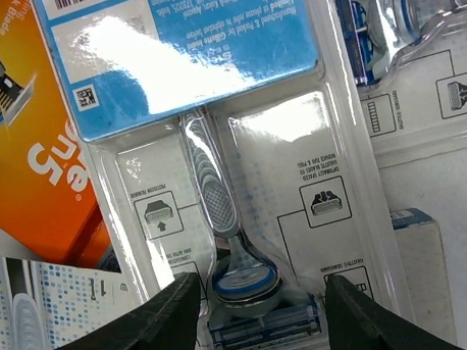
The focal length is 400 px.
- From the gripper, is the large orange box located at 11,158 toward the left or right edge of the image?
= left
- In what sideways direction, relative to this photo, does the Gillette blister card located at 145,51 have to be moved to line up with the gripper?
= right
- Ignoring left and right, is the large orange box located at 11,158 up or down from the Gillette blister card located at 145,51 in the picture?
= down
